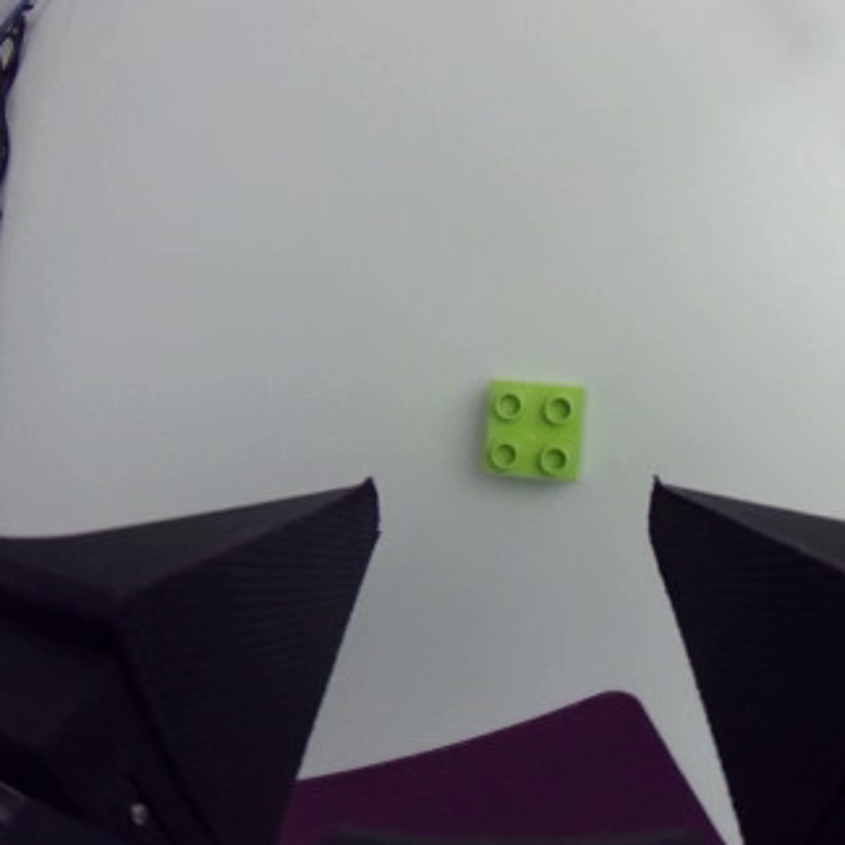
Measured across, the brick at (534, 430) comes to 3.4 cm.
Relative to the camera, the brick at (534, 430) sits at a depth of 20.2 cm.
